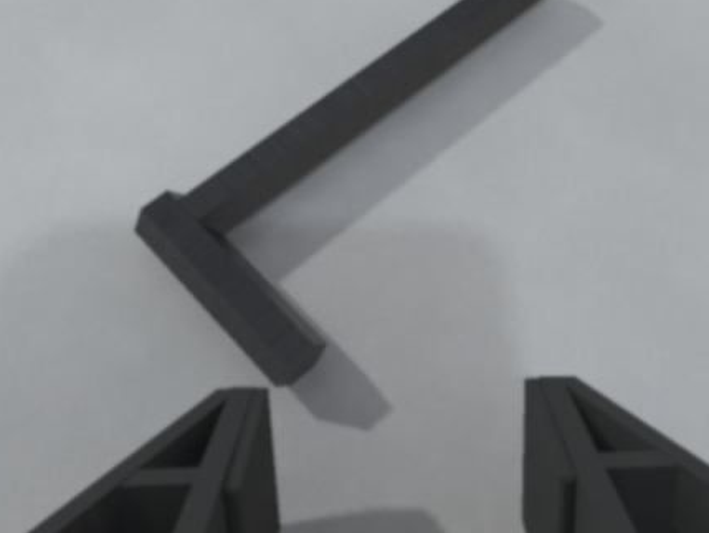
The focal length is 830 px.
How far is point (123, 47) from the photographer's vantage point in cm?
12.4

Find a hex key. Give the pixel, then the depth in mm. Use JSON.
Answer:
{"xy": [296, 154], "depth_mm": 108}

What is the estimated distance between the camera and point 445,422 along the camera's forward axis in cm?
9.9

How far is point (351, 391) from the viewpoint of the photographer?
10.1cm

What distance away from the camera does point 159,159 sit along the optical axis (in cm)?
11.6

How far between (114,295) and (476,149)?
0.05 meters

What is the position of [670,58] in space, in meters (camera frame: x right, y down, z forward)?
(0.048, -0.032, 0.124)

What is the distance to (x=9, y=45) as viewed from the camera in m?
0.12

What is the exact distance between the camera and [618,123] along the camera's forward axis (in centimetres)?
11.8

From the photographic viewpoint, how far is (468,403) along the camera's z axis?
100mm

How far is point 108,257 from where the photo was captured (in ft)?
0.36

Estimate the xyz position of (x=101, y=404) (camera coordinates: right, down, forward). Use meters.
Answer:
(-0.030, 0.016, 0.101)
